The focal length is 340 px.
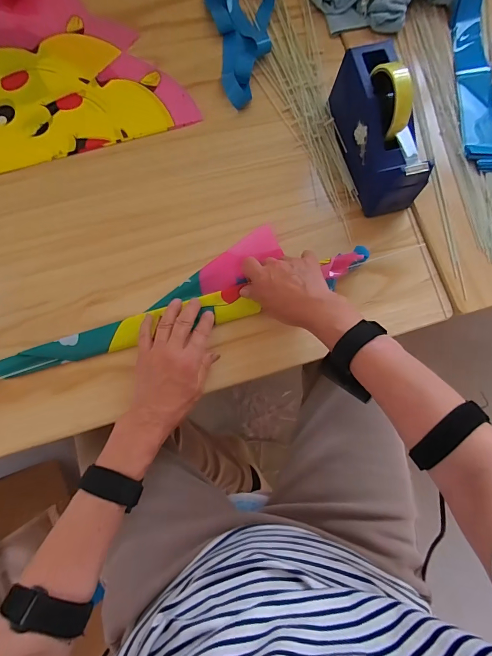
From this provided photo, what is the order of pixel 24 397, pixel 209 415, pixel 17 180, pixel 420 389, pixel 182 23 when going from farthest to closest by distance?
pixel 209 415, pixel 182 23, pixel 17 180, pixel 24 397, pixel 420 389

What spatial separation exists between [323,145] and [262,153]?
95 mm

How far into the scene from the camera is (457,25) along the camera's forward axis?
56.4cm

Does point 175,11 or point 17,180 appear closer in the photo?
point 17,180

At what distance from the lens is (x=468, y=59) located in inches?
22.10

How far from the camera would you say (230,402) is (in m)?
0.959

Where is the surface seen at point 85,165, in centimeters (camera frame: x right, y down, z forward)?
(-24.3, -24.6, 52.1)

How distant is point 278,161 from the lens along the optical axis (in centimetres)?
52.9

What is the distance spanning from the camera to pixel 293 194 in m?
0.530

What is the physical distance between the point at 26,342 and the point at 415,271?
567 millimetres

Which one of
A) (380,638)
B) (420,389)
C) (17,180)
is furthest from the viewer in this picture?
(17,180)

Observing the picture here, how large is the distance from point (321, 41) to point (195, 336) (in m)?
0.533

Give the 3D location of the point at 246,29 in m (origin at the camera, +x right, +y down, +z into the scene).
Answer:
(0.000, -0.483, 0.554)

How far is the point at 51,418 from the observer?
0.457 m

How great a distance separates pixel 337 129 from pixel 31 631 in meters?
0.669

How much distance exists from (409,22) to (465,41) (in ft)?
0.322

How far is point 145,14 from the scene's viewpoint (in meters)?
0.572

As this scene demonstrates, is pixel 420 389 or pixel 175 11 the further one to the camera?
pixel 175 11

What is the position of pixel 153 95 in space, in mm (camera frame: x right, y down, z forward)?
(-144, -362, 536)

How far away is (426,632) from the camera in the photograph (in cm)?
22.3

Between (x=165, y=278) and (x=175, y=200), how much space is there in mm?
122

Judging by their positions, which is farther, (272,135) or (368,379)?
(272,135)

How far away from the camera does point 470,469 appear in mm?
263
